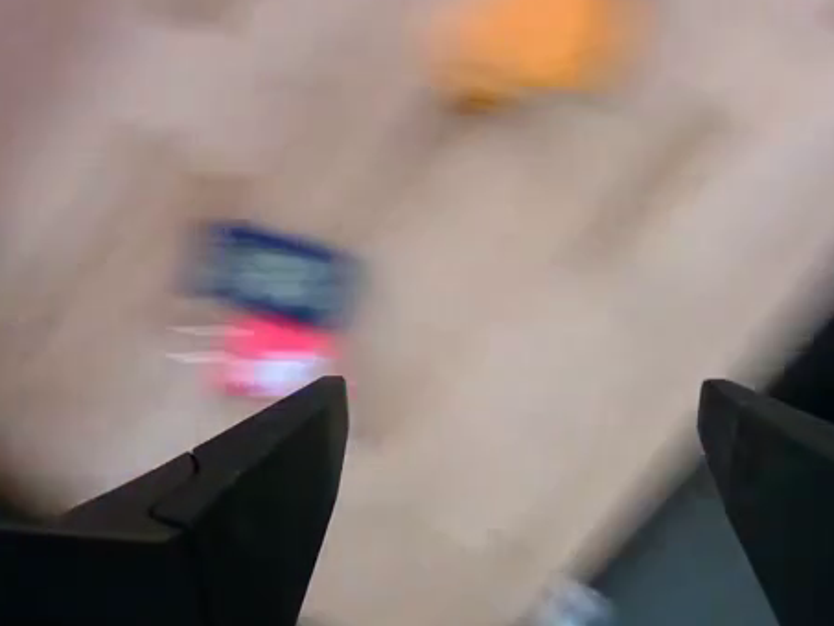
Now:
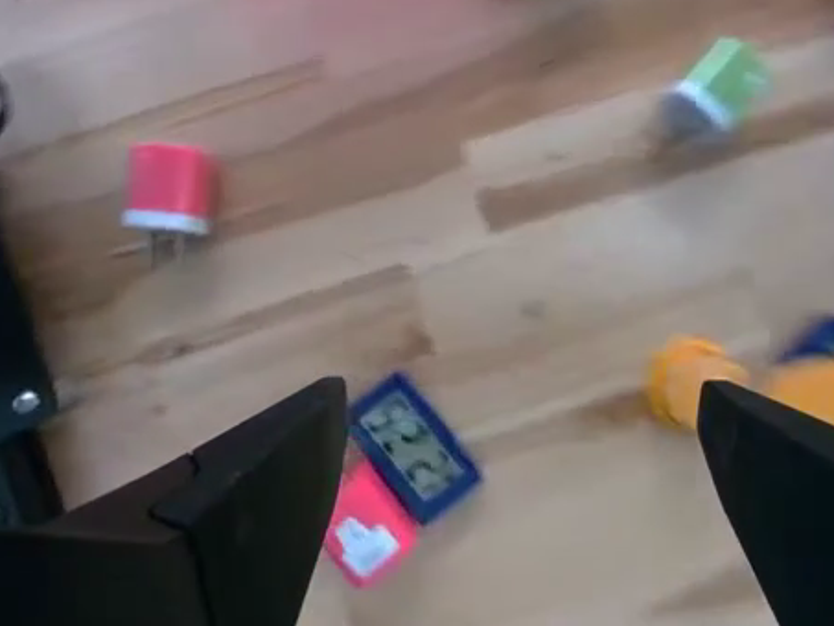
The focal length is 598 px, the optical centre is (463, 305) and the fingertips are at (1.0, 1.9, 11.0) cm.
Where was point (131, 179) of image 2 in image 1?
out of view
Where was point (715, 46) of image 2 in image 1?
out of view
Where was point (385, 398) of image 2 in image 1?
[239, 249]
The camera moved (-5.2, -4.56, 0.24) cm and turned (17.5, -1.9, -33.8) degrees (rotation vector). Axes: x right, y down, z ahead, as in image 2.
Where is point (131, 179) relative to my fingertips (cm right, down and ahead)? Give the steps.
In image 1: out of view, so can't triangulate
Depth ≈ 24.0 cm
Right of the camera ≈ -13.5 cm
Down from the camera ≈ -5.1 cm
From the fingertips = (right, down, depth) - fingertips = (-13.5, -5.1, 24.0) - (1.0, 1.9, 11.0) = (-14.5, -7.0, 13.0) cm
Between the fingers? no
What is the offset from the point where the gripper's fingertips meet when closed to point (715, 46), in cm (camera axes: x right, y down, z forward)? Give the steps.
In image 1: out of view, so can't triangulate
Depth ≈ 25.5 cm
Right of the camera = (x - centre x) · depth / focal length = (715 - 463) · 25.5 / 598 = 10.7 cm
Down from the camera = (y - centre y) · depth / focal length = (46 - 305) · 25.5 / 598 = -11.0 cm
From the fingertips = (right, down, depth) - fingertips = (10.7, -11.0, 25.5) - (1.0, 1.9, 11.0) = (9.7, -12.9, 14.5) cm
Between the fingers? no
